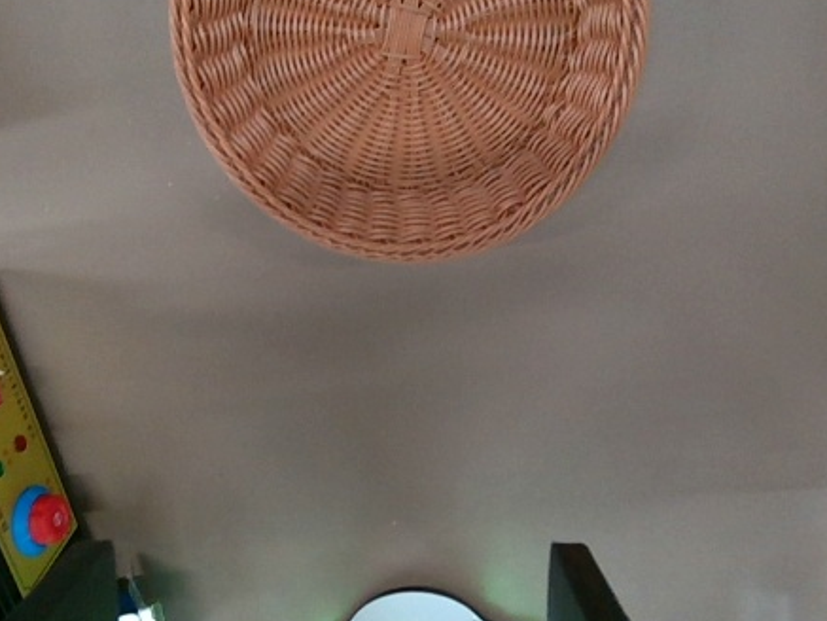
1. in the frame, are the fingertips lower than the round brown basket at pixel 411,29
Yes.
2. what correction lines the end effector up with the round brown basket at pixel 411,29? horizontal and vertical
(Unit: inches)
1.0 in right and 7.3 in up should do it.
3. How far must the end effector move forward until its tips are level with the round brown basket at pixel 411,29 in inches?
Something like 14.0 in.
